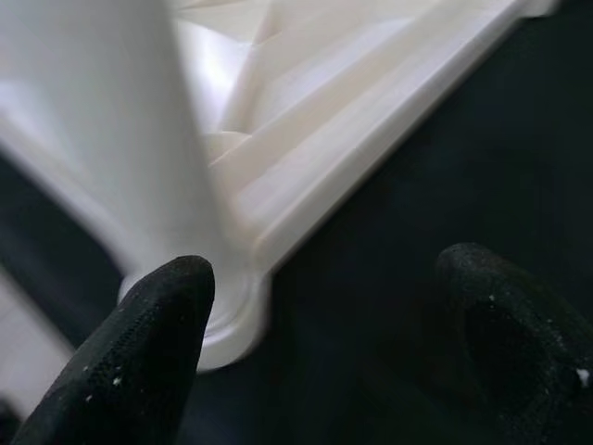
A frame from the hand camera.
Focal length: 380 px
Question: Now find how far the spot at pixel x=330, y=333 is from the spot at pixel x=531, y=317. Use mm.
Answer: Just about 117 millimetres.

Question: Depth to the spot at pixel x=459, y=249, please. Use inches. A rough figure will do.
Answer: Roughly 4 inches.

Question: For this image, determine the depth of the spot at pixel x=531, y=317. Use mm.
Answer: 65 millimetres or so.

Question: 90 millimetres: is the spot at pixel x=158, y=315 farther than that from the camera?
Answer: No.

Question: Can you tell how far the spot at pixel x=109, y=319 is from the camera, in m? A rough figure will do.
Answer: 0.07 metres from the camera.

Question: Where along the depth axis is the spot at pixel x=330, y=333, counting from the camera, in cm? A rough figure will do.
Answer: It's 17 centimetres away.

